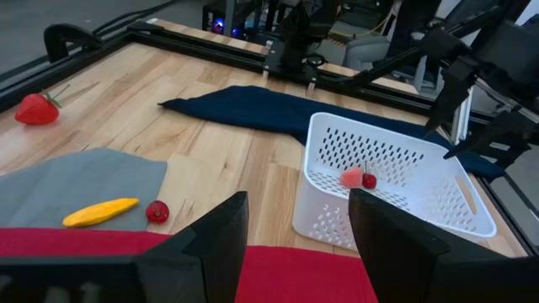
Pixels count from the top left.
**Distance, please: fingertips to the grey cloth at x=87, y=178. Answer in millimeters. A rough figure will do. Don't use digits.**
Two hundred eighty millimetres.

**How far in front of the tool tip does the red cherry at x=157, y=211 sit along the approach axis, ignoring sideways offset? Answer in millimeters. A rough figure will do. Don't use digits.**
One hundred forty-five millimetres.

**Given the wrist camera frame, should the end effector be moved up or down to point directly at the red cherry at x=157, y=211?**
Down.

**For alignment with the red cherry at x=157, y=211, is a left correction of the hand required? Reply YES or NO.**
YES.

